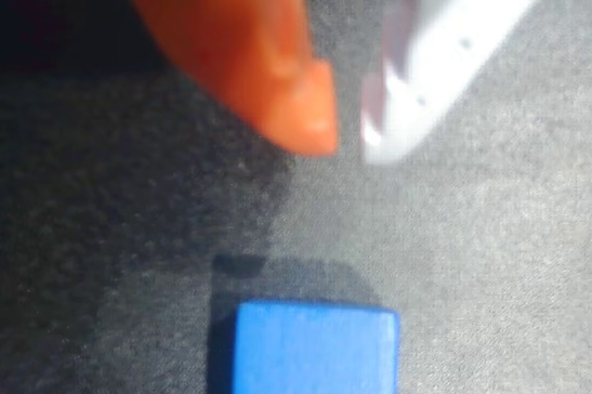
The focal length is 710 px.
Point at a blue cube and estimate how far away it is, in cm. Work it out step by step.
Location: (313, 388)
Endpoints: (232, 385), (396, 391)
Size in the image = sqrt((396 - 232)**2 + (391 - 385)**2) = 164 px
Real size ~ 2.9 cm
Depth = focal length * real size / size in the image = 710 * 2.9 / 164 = 12.6 cm
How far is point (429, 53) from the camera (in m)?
0.17
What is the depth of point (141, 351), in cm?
15.1
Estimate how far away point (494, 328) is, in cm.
15.9
